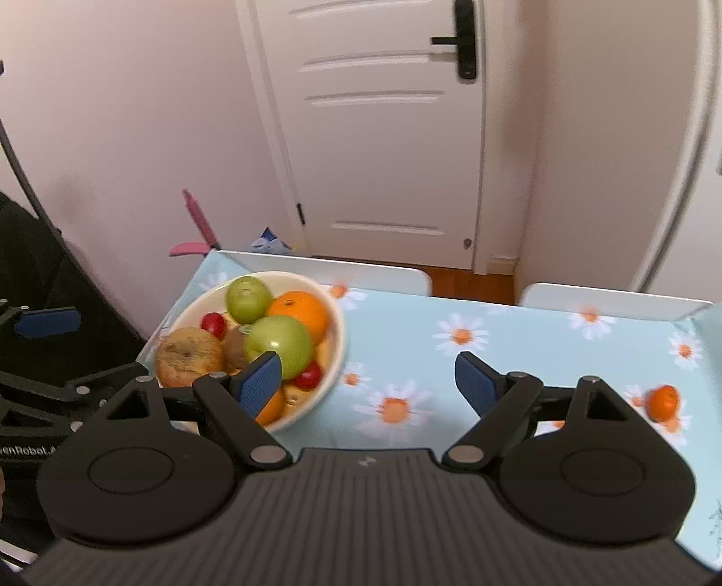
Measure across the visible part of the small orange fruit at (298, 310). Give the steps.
Physical size ≈ 5.5 cm
Endpoints: (277, 297), (326, 327)
Size in pixels = sqrt((326 - 277)^2 + (327 - 297)^2) = 57 px
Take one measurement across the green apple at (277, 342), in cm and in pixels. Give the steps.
Physical size ≈ 5.5 cm
Endpoints: (251, 327), (310, 361)
Size in pixels = sqrt((310 - 251)^2 + (361 - 327)^2) = 68 px
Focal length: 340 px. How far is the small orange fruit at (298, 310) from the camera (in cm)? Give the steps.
Distance from the camera = focal length * physical size / size in pixels = 340 * 5.5 / 57 = 32.8 cm
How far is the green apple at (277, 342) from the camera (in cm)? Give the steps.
Distance from the camera = focal length * physical size / size in pixels = 340 * 5.5 / 68 = 27.5 cm
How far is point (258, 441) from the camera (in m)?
0.061
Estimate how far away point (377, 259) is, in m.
1.575
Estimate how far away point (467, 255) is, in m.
1.419
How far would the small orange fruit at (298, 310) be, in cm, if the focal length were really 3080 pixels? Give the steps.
Distance from the camera = focal length * physical size / size in pixels = 3080 * 5.5 / 57 = 297.2 cm
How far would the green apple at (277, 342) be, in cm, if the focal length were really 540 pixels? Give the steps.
Distance from the camera = focal length * physical size / size in pixels = 540 * 5.5 / 68 = 43.7 cm
